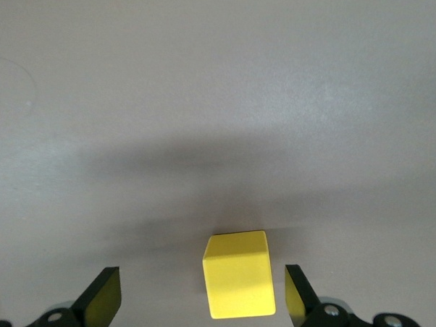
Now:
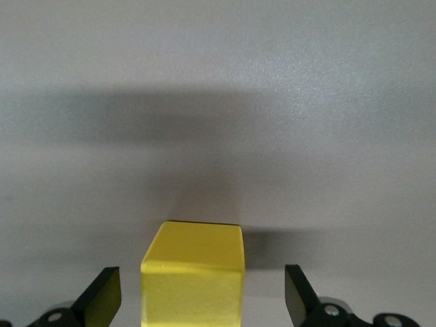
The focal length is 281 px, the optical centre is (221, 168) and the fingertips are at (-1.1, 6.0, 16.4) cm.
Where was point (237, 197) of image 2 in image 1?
[258, 210]
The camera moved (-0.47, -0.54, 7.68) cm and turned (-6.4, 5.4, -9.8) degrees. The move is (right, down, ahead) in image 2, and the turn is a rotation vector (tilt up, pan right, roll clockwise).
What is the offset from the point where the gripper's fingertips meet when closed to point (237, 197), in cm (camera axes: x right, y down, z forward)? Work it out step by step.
Same point in image 1: (258, 210)
Lens distortion: small
With the camera's turn undone = (258, 210) rotated by (6.4, -5.4, 9.8) degrees = (226, 182)
Shift in y = 182 - 197 = -15 px
Pixels from centre = 182 - 168 = 14 px
Depth = (focal length * move down - pixels from centre * move ahead) / shift = (281 * (-0.54) - 14 * 7.68) / (-15) = (-151.74 - 107.52) / (-15) = -259.26 / (-15) = 17.3 cm
Right of the camera = (x - centre x) * depth / focal length = (237 - 221) * 17.3 / 281 = 1.0 cm
Down from the camera = (y - centre y) * depth / focal length = (197 - 168) * 17.3 / 281 = 1.8 cm
Offset = (right, down, depth) - fingertips = (1.0, 1.8, 17.3) - (-1.1, 6.0, 16.4) = (2.1, -4.2, 0.9) cm
Between the fingers? no
